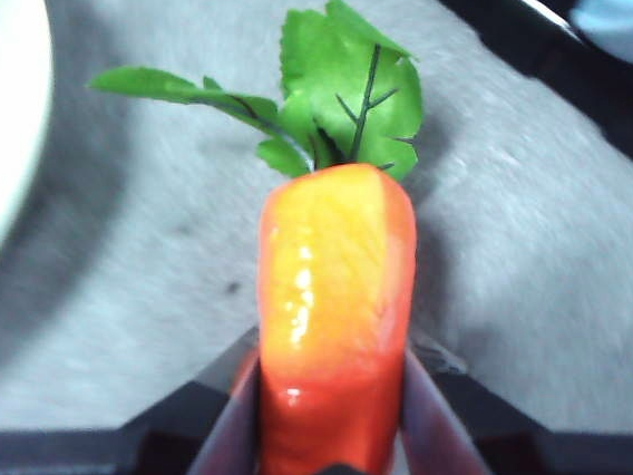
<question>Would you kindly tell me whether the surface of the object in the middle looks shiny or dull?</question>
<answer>It looks shiny.</answer>
<question>distance pixel column 321, row 155 and the carrot located at column 334, row 274
(in centimetres) Digits only.</question>
<answer>4.1</answer>
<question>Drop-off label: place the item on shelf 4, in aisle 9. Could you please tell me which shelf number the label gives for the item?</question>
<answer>The label gives shelf 4.</answer>
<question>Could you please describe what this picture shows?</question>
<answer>A glossy orange-red toy vegetable with green leaves lies above a grey surface, with the dark jaws of a gripper at the bottom edge.</answer>
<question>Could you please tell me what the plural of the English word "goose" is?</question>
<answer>The plural of "goose" is "geese".</answer>
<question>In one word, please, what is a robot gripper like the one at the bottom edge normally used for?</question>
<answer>Grasping</answer>
